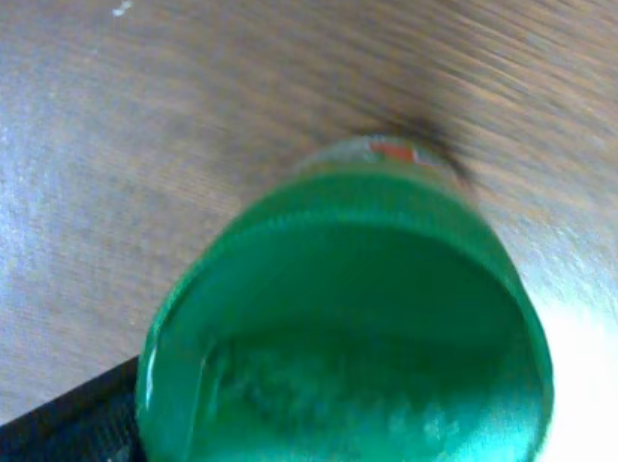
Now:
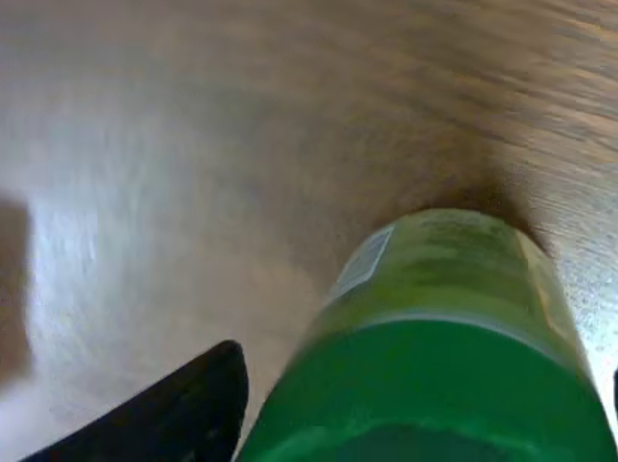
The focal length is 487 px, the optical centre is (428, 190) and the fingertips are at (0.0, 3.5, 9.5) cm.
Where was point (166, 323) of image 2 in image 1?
[55, 329]
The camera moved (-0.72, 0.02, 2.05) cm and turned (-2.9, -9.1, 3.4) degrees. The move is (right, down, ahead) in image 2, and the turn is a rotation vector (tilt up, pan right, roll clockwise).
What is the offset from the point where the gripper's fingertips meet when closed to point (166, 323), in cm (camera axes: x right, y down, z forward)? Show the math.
Match in image 1: (55, 329)
Lens distortion: small
Without the rotation = (55, 329) rotated by (2.9, 9.1, -3.4) degrees = (176, 308)
Parallax in y = 308 - 323 = -15 px
Pixels from centre = 308 - 190 = 118 px
Depth = (focal length * move down - pixels from centre * move ahead) / parallax = (487 * 0.02 - 118 * 2.05) / (-15) = (9.74 - 241.9) / (-15) = -232.16 / (-15) = 15.5 cm
Right of the camera = (x - centre x) * depth / focal length = (166 - 428) * 15.5 / 487 = -8.3 cm
Down from the camera = (y - centre y) * depth / focal length = (323 - 190) * 15.5 / 487 = 4.2 cm
From the fingertips = (right, down, depth) - fingertips = (-8.3, 4.2, 15.5) - (0.0, 3.5, 9.5) = (-8.3, 0.7, 6.0) cm
Between the fingers? no
